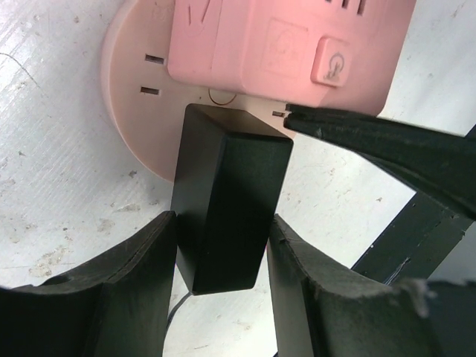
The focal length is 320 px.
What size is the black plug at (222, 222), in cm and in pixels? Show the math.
Actual span ≈ 7.5 cm
Endpoints: (211, 293), (241, 111)
Apparent span = sqrt((241 - 211)^2 + (293 - 111)^2) = 184 px
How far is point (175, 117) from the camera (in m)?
0.14
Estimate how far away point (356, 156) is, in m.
0.25
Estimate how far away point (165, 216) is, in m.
0.14
